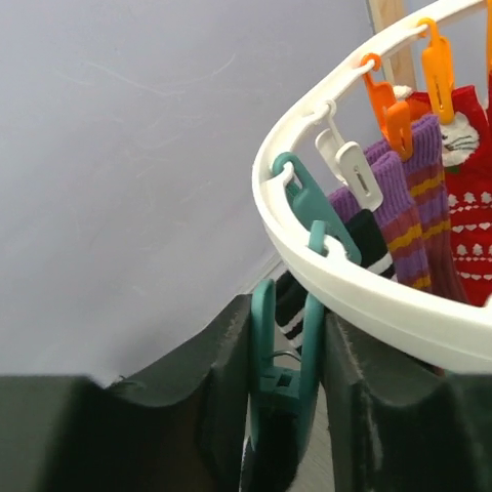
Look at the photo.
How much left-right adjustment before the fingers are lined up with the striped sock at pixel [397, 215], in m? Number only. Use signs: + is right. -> 0.055
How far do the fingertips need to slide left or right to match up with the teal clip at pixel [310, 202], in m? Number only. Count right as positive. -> 0.009
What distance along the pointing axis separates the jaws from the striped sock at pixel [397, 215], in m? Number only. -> 0.076
